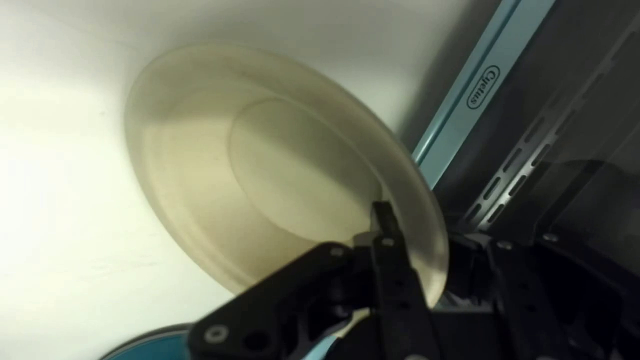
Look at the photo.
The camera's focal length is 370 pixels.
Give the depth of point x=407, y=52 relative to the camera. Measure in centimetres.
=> 22.7 centimetres
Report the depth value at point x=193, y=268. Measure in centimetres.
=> 26.2 centimetres
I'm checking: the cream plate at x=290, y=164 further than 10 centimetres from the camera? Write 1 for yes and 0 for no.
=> 1
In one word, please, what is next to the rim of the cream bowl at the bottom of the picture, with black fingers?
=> Gripper
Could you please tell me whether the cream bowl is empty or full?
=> The cream bowl is empty.
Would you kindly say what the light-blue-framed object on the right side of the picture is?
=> It is a toaster oven.
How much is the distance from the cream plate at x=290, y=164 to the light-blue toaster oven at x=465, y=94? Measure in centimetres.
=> 11.0 centimetres
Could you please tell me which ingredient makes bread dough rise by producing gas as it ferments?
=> Yeast
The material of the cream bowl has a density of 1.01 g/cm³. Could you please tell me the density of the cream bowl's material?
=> The density of the cream bowl's material is 1.01 g/cm³.
